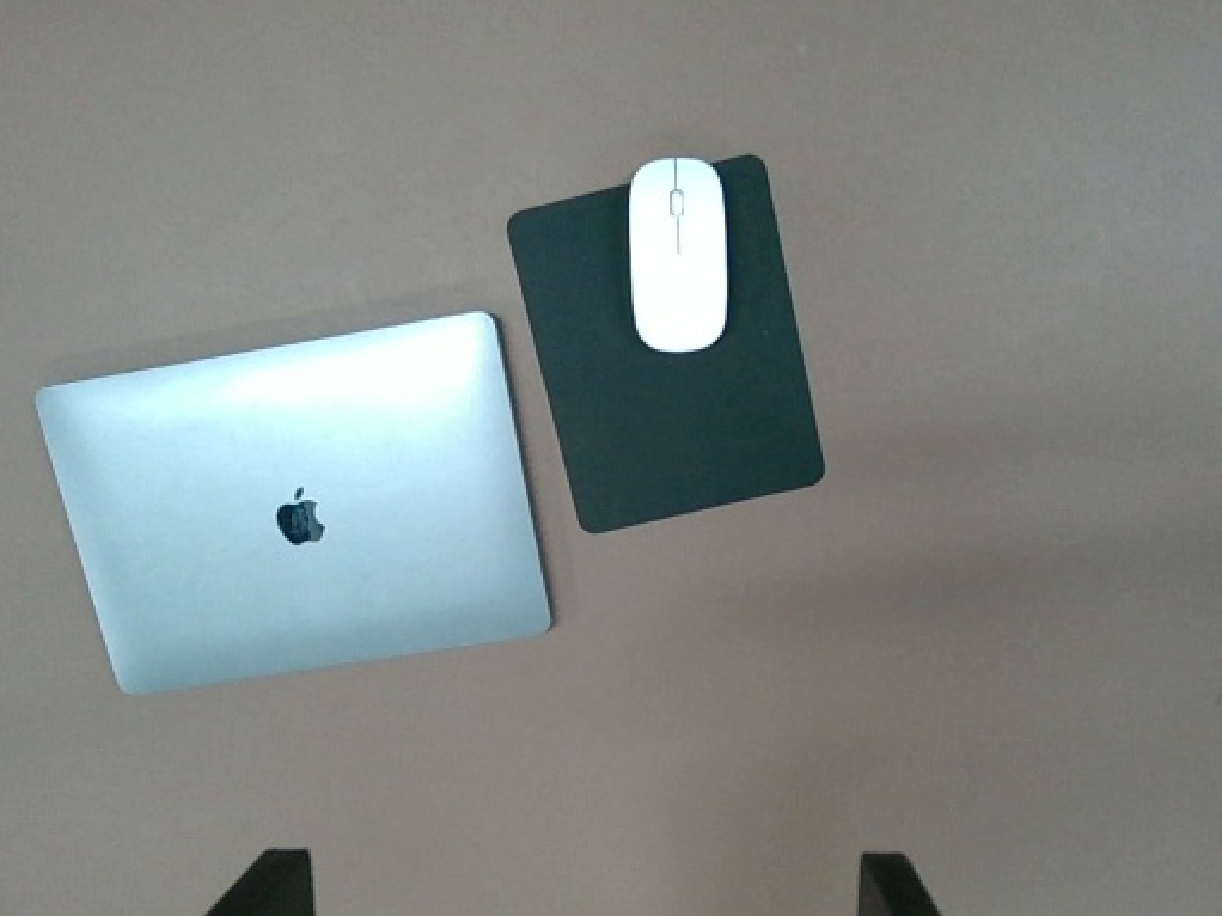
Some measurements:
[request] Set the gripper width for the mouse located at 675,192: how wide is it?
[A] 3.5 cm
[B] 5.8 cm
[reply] [B]
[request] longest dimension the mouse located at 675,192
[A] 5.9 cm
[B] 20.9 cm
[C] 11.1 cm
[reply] [C]
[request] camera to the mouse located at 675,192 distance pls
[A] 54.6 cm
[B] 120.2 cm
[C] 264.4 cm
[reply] [A]
